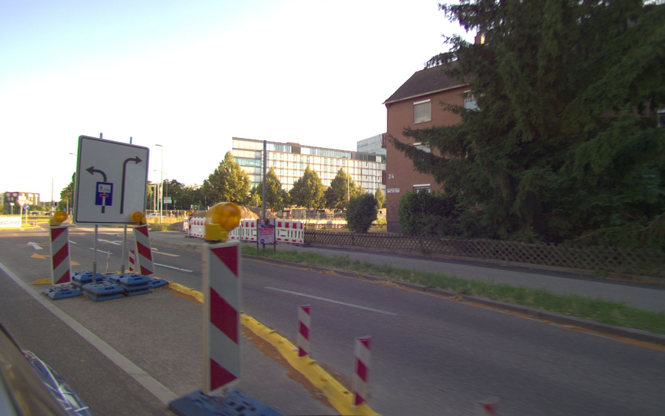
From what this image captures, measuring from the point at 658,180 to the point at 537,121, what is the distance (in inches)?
128

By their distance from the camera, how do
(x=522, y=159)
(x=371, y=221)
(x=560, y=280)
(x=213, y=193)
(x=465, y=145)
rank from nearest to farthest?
(x=560, y=280) → (x=522, y=159) → (x=465, y=145) → (x=371, y=221) → (x=213, y=193)

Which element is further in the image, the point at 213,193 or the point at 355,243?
the point at 213,193

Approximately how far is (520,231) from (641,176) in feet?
10.5

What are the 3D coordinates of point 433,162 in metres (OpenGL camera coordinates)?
(4.44, 1.79, -14.39)

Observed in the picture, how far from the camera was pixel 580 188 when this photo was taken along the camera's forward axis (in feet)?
34.9

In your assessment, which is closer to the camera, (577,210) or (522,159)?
(577,210)

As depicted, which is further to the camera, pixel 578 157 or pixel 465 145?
pixel 465 145

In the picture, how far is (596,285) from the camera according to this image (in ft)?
23.3

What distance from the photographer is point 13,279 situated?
26.9 feet

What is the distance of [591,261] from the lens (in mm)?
7977

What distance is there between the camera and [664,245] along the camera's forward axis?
7704mm

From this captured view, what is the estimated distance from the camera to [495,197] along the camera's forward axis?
12.2 metres

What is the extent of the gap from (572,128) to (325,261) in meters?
8.50

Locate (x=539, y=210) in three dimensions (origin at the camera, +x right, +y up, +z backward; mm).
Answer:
(6266, -97, -10227)

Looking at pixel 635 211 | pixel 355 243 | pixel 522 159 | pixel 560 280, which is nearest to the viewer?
pixel 560 280

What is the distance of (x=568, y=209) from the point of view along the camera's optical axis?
394 inches

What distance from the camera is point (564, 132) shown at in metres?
11.6

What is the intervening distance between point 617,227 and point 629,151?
87.1 inches

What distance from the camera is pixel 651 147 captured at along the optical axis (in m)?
8.22

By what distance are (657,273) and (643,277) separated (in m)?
0.72

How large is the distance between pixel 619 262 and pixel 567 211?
8.52 ft

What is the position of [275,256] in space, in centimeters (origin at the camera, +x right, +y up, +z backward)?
(-178, -165, -1192)
